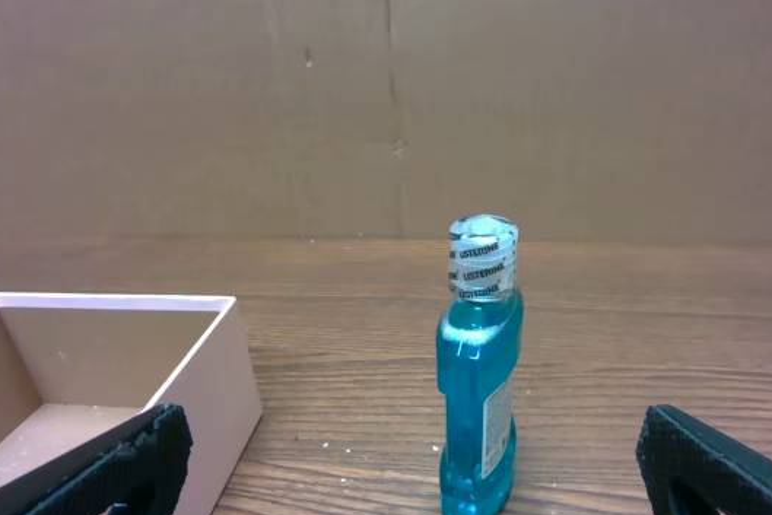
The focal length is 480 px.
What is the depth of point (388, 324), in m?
0.458
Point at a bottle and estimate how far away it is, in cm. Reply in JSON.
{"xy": [477, 391], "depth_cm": 21.3}
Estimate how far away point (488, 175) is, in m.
0.585
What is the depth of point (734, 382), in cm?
36.3
